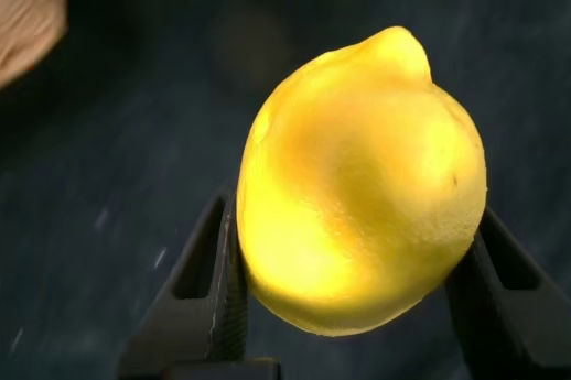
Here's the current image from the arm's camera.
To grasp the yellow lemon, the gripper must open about 58 millimeters.
